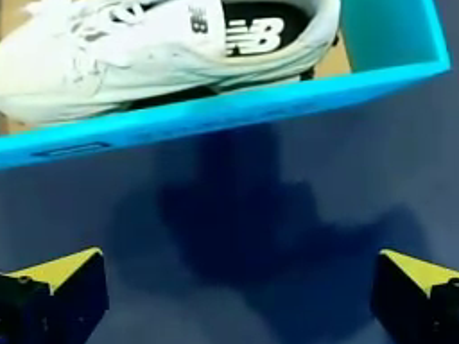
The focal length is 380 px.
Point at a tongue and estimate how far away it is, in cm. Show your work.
Location: (190, 20)
Opposite edges: (144, 23), (225, 23)
Apparent size = 225 − 144 = 81 px
Real size ≈ 5.5 cm
Depth = focal length × real size ÷ apparent size = 380 × 5.5 ÷ 81 = 25.8 cm
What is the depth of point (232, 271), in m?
0.330
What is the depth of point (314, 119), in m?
0.359
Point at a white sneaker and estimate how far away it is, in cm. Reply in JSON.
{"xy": [106, 51], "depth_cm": 23.7}
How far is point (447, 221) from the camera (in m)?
0.371
